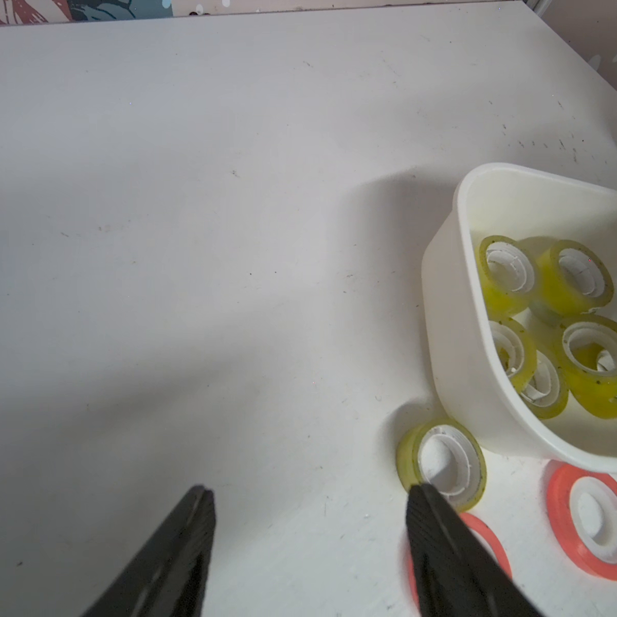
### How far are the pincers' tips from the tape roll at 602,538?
208 millimetres in a straight line.

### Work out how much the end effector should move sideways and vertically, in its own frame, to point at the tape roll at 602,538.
Move the gripper 165 millimetres right and 114 millimetres down.

